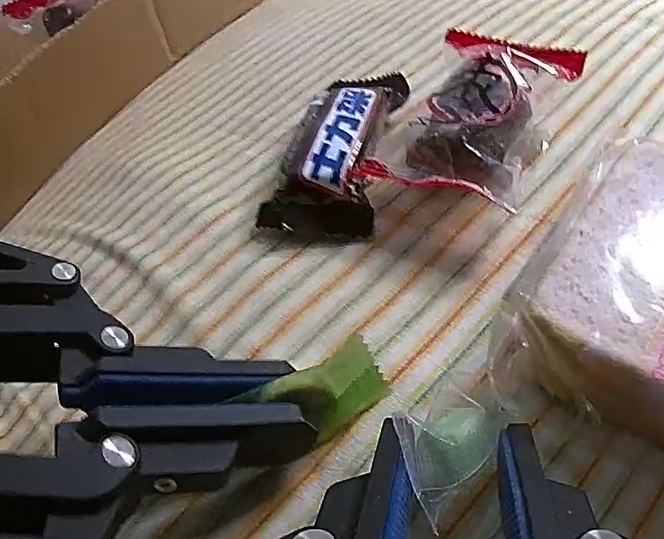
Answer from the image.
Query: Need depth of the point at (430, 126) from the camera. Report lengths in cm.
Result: Maybe 17.2 cm.
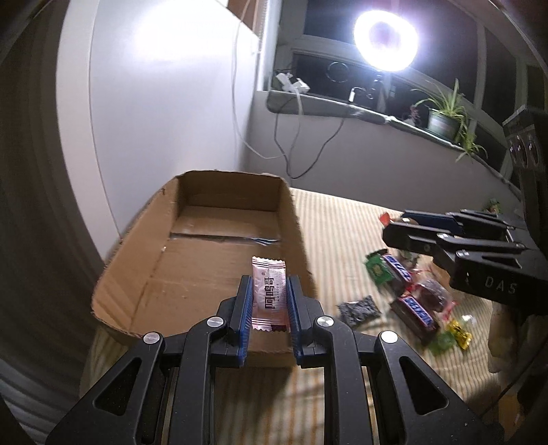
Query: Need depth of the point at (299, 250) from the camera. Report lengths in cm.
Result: Maybe 19.6 cm.
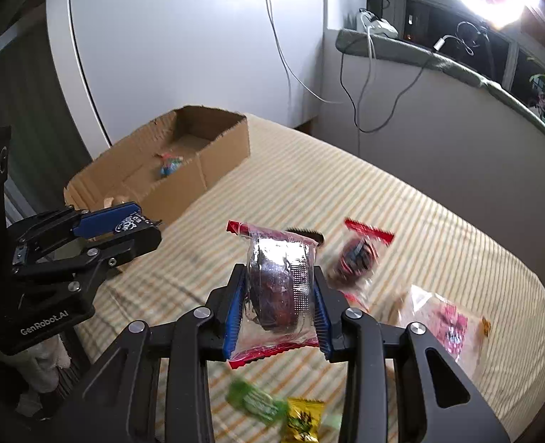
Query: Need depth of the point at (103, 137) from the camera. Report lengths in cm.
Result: Maybe 25.5 cm.
